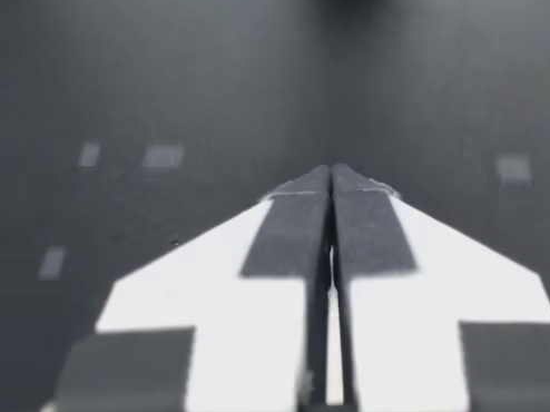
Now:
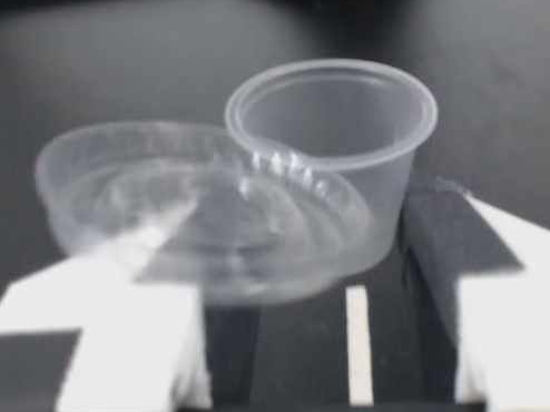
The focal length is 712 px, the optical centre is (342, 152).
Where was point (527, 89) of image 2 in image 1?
[490, 54]
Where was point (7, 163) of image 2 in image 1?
[50, 43]
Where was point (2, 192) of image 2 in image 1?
[47, 67]
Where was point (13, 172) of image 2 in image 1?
[56, 52]
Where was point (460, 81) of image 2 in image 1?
[439, 39]
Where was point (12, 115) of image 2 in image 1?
[53, 2]
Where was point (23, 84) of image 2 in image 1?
out of view
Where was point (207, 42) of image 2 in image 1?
out of view
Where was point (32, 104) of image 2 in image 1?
out of view
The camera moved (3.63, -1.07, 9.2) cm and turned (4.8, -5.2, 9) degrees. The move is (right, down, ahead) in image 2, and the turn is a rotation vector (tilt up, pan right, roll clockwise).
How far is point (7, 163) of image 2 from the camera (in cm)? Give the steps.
In image 1: (50, 43)
Lens distortion: small
Corrected for the turn = (50, 43) rotated by (-4.8, 5.2, -9) degrees = (116, 146)
Disparity in x = 116 - 7 = 109 px
Pixels from centre = 116 - 342 = -226 px
Depth = (focal length * move right - pixels from centre * move ahead) / disparity = (712 * 3.63 - (-226) * 9.2) / 109 = (2584.56 - (-2079.2)) / 109 = 4663.76 / 109 = 42.8 cm
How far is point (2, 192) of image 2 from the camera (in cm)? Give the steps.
In image 1: (47, 67)
Lens distortion: small
Corrected for the turn = (47, 67) rotated by (-4.8, 5.2, -9) degrees = (116, 169)
Disparity in x = 116 - 2 = 114 px
Pixels from centre = 116 - 342 = -226 px
Depth = (focal length * move right - pixels from centre * move ahead) / disparity = (712 * 3.63 - (-226) * 9.2) / 114 = (2584.56 - (-2079.2)) / 114 = 4663.76 / 114 = 40.9 cm
